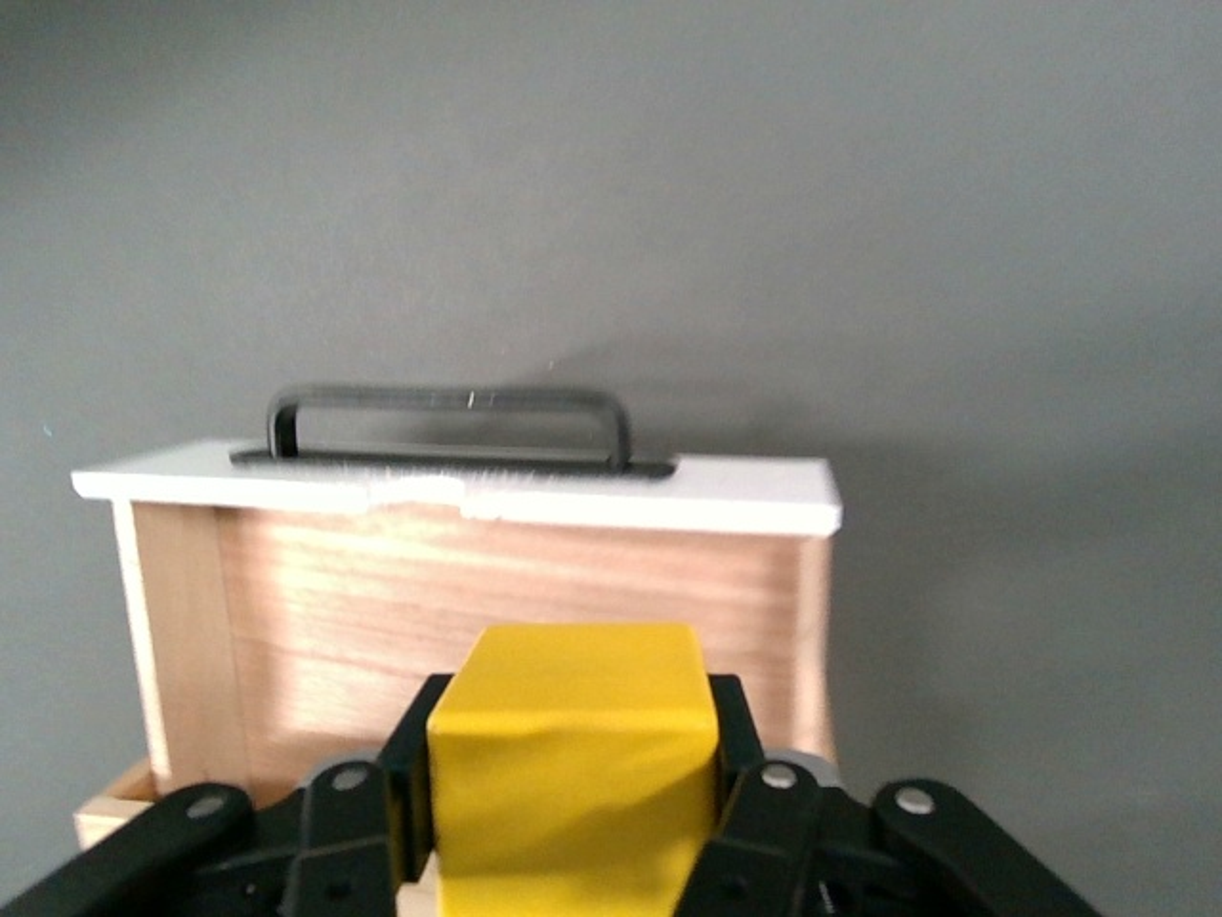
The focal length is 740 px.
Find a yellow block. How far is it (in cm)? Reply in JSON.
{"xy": [575, 730], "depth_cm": 12.1}
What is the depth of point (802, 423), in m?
0.436
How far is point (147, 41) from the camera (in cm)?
44.3
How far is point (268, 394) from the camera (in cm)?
48.9
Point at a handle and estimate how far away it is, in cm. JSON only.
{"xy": [503, 396], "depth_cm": 43.5}
